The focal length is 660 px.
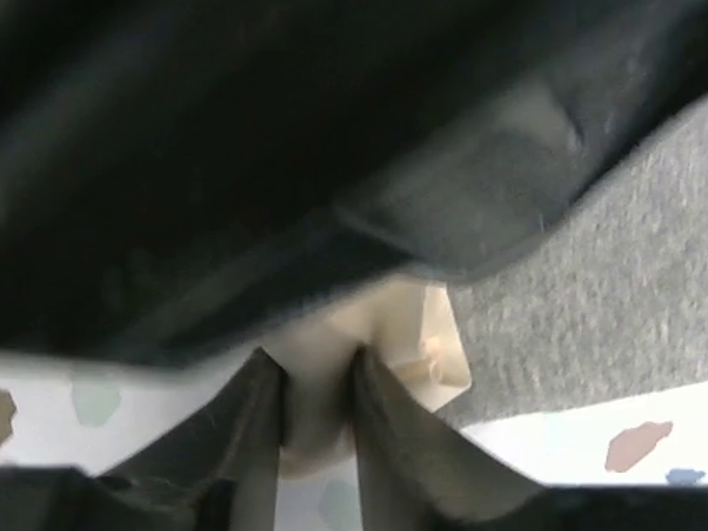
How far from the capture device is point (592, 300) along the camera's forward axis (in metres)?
0.16

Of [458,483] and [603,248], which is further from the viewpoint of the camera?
[603,248]

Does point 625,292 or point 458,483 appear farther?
point 625,292

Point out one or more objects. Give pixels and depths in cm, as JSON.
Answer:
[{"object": "grey cloth", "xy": [677, 260], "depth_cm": 16.3}]

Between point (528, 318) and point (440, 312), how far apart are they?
26 mm

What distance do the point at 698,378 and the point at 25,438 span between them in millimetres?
167

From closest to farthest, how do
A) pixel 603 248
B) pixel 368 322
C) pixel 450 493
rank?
pixel 450 493, pixel 368 322, pixel 603 248

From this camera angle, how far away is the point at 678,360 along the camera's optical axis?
17.0 cm

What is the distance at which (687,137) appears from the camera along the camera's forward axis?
0.15 meters

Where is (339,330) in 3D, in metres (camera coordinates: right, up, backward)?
(-0.003, -0.014, -0.137)

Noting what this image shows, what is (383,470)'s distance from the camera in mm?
105

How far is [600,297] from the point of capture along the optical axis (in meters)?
0.16

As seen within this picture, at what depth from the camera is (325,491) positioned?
0.535 ft

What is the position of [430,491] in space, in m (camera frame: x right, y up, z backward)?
(0.008, -0.023, -0.066)

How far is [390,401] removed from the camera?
11.1 centimetres

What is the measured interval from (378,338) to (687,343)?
85 millimetres

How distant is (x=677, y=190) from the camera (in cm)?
15.8

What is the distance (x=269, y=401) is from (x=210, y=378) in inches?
1.30
